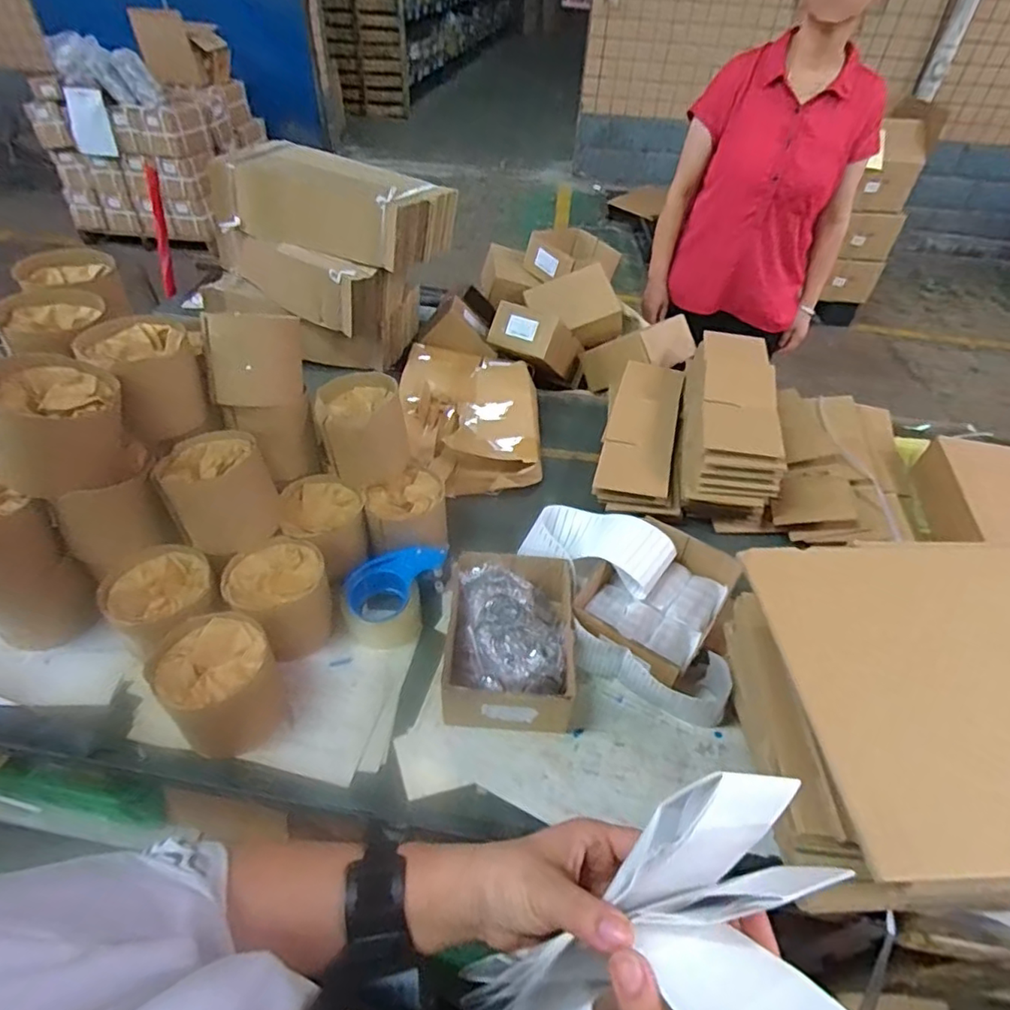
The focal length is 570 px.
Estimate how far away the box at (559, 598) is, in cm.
72.7
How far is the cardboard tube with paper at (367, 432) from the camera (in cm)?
85.4
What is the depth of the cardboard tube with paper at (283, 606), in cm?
74.9
